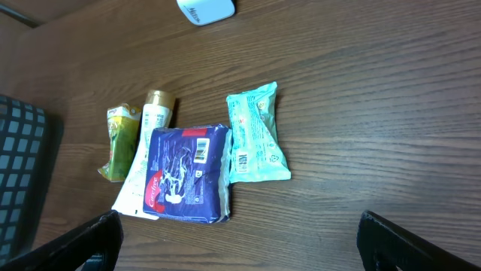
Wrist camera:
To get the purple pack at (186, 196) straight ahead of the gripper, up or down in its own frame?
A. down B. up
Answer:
A. down
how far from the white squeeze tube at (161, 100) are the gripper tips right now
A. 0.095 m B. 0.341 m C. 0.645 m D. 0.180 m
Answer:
B. 0.341 m
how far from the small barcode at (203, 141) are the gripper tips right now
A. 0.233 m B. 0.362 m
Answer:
A. 0.233 m
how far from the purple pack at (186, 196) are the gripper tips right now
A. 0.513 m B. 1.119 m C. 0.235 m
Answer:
C. 0.235 m
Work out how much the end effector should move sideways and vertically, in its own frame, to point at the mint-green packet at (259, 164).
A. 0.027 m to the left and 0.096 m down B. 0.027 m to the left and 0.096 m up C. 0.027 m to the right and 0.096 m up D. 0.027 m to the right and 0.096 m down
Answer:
D. 0.027 m to the right and 0.096 m down
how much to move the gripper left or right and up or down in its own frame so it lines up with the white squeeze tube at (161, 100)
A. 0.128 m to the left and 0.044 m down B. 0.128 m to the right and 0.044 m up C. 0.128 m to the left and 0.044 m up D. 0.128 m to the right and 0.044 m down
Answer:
A. 0.128 m to the left and 0.044 m down
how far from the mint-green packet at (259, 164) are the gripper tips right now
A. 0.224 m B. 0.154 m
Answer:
A. 0.224 m
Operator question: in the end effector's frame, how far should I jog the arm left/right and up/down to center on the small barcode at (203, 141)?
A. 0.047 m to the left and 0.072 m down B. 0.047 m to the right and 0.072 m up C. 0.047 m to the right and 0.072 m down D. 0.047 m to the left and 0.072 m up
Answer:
A. 0.047 m to the left and 0.072 m down
